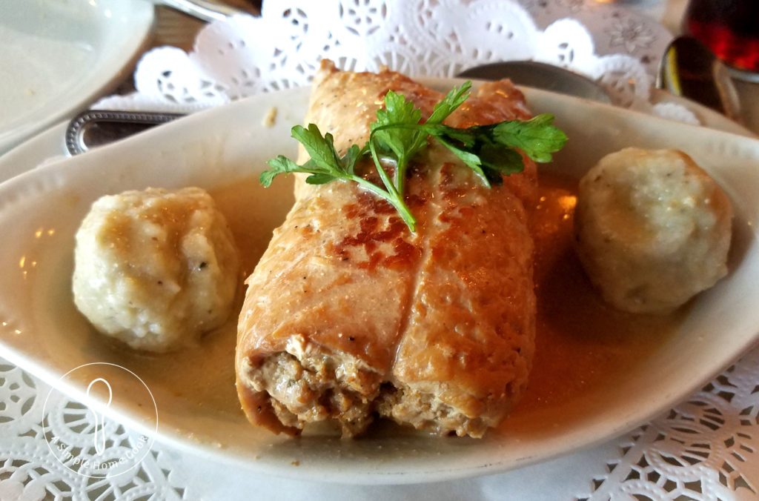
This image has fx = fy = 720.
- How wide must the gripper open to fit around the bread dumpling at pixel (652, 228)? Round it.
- 0.05 m
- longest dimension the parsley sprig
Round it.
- 0.08 m
